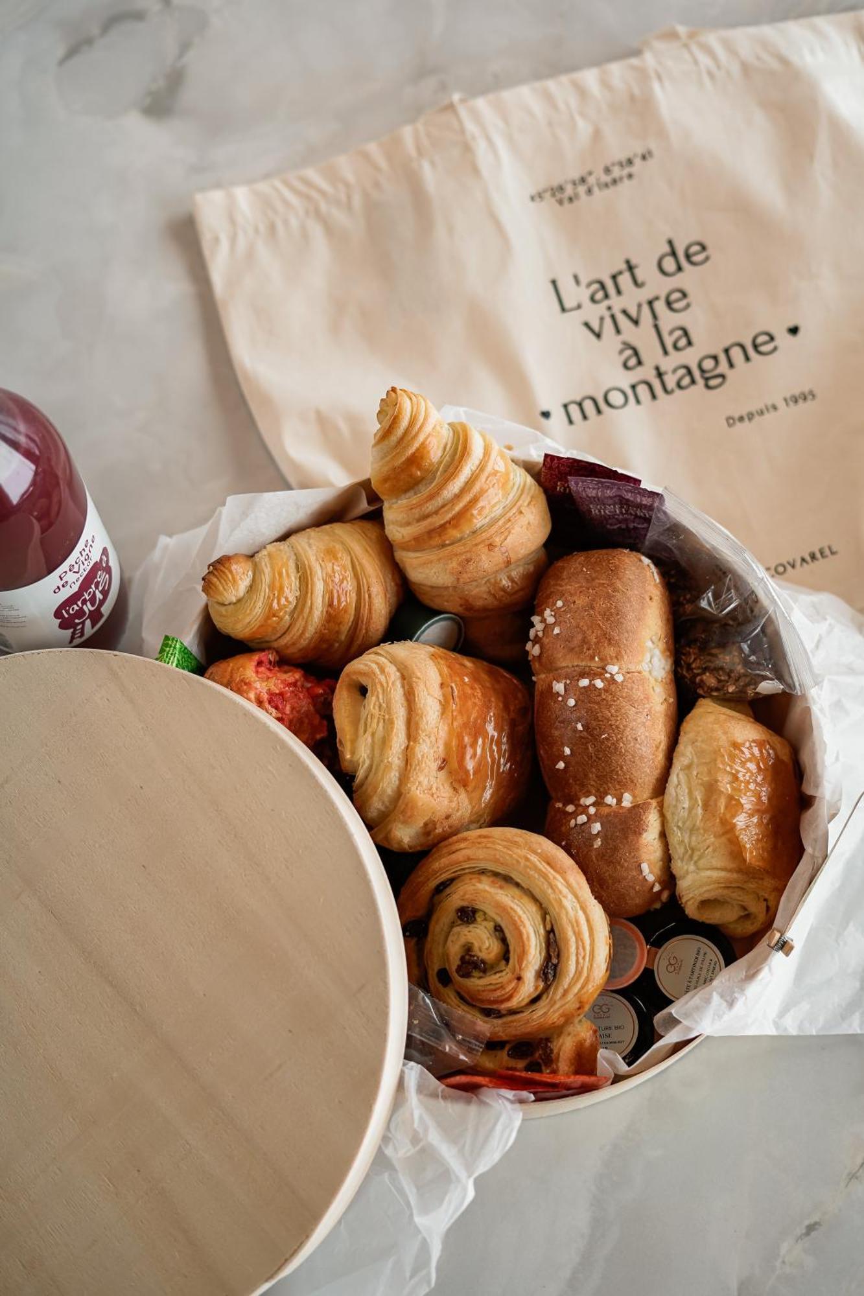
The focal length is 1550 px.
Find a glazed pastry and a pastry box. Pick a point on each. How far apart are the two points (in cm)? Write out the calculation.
Glazed pastry: pixel (607, 720), depth ≈ 73.4 cm
Pastry box: pixel (712, 661), depth ≈ 76.0 cm
Offset in the image plane ≈ 6.2 cm
Depth offset = 76.0 - 73.4 = 2.6 cm
Distance = √(offset in the image plane² + depth offset²) = √(6.2² + 2.6²) = 6.7 cm
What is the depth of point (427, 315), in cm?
95.9
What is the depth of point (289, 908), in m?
0.65
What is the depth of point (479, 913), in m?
0.70
